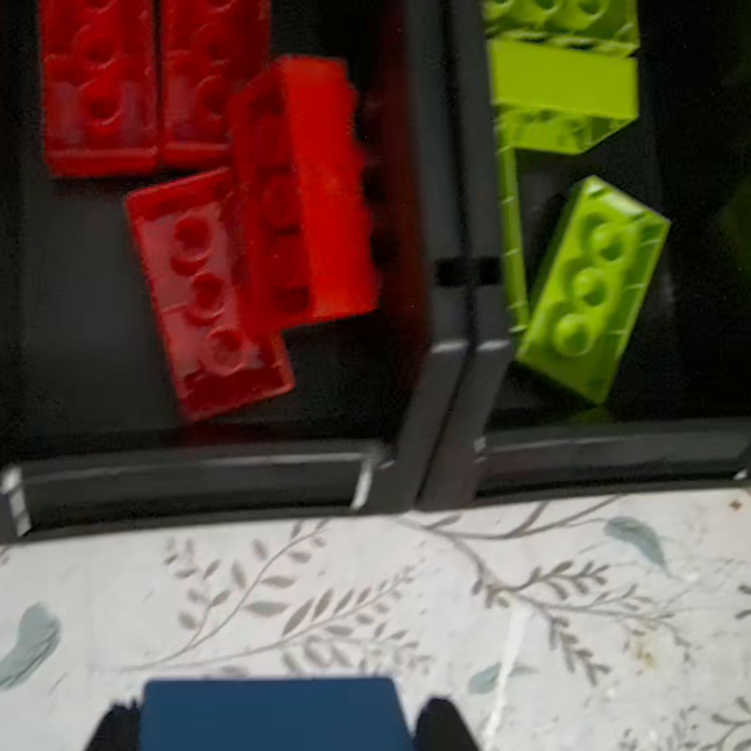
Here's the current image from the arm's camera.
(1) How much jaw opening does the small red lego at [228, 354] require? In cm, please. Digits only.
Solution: 2.7
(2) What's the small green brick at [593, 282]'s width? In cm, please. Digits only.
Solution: 3.6
